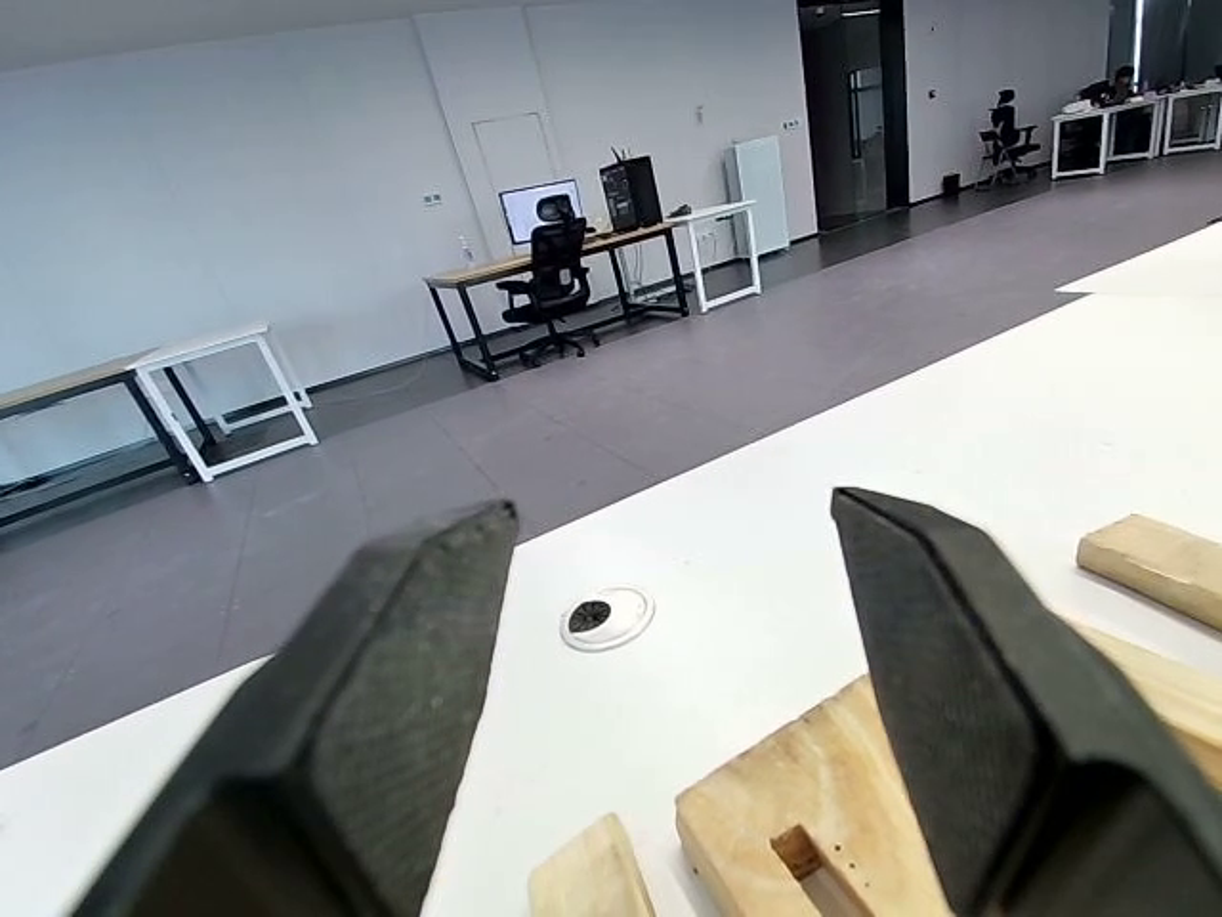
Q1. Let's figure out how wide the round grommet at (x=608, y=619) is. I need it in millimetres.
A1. 61 mm

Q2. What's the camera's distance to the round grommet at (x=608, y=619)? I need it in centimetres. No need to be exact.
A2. 37 cm

